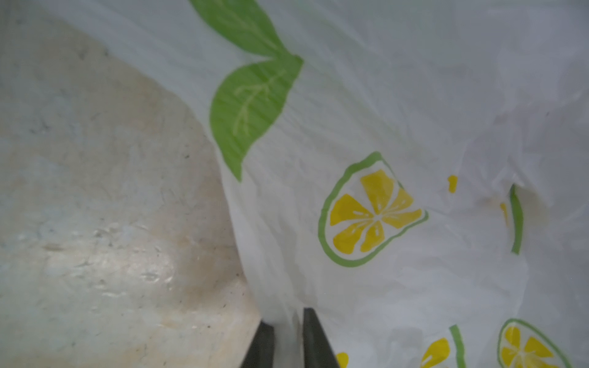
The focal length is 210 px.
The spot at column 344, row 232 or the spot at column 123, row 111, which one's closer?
the spot at column 123, row 111
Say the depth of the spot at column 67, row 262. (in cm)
8.5cm
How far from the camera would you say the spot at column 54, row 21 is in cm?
7.1cm
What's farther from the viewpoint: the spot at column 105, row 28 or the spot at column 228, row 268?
the spot at column 228, row 268
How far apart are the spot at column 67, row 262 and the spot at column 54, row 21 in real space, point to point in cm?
8.4cm
